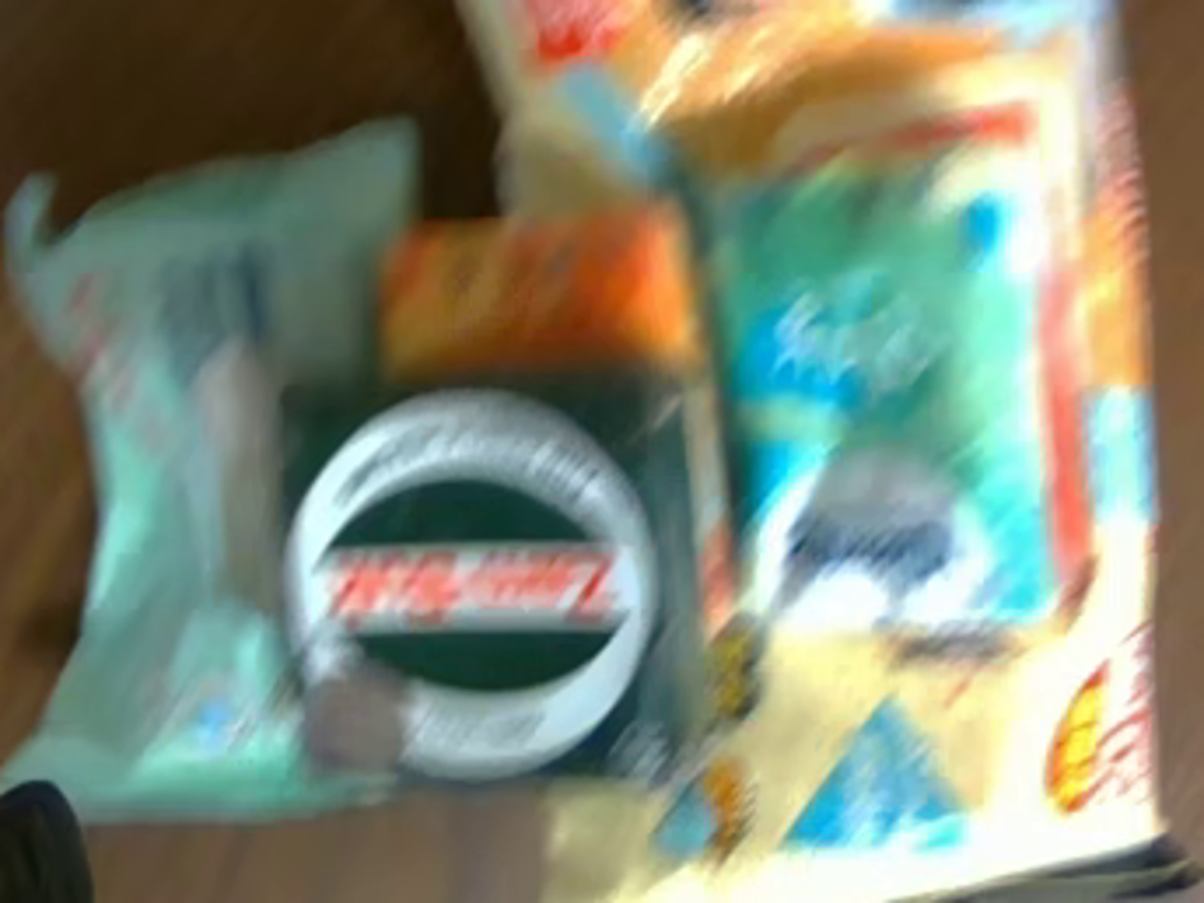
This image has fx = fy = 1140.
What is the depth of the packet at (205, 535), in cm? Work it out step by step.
Real size ≈ 11.1 cm
Edges: (200, 815), (212, 164)
Size in pixels = √((212 - 200)² + (815 - 164)²) = 651 px
Distance = focal length · real size / size in pixels = 1140 · 11.1 / 651 = 19.4 cm
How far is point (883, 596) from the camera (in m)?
0.187
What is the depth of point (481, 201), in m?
0.229
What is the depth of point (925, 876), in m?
0.194
